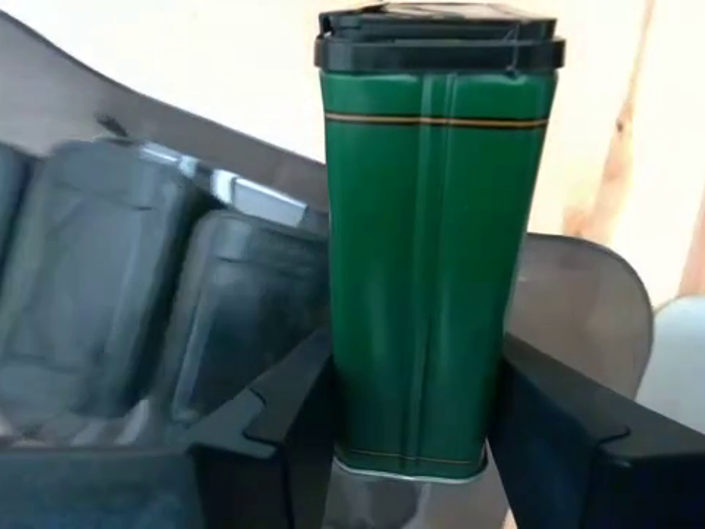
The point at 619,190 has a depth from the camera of 20.3 cm.
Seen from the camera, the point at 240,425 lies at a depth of 6.2 cm.
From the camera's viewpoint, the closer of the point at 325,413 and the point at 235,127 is the point at 325,413.
